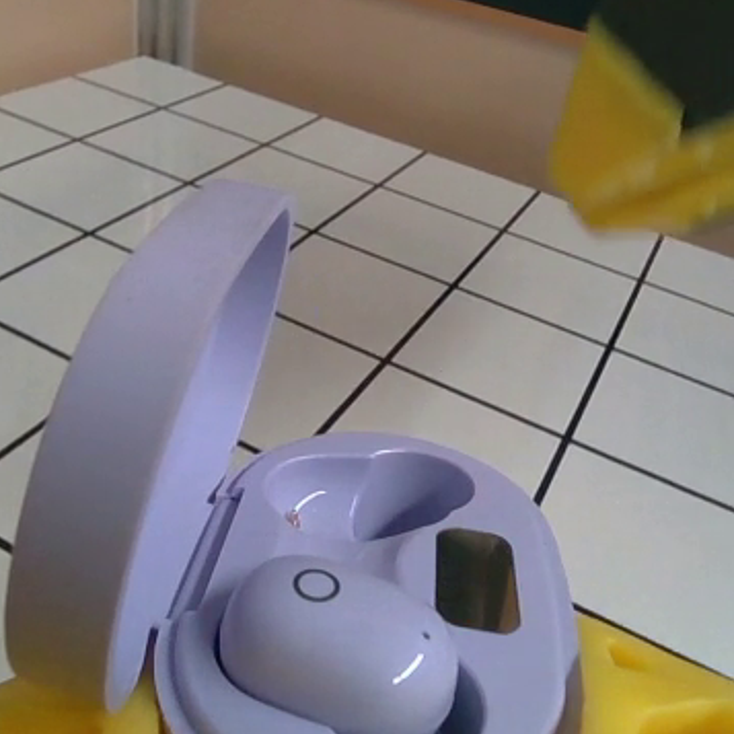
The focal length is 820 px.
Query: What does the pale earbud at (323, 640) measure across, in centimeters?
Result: 1.3 centimeters
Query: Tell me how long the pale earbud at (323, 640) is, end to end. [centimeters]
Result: 2.1 centimeters
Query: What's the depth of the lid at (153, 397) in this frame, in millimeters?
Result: 55 millimeters
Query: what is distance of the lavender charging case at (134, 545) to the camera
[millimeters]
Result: 56 millimeters
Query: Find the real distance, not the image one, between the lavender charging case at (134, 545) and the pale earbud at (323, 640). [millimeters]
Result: 19 millimeters
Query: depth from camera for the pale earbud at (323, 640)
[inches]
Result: 2.6 inches
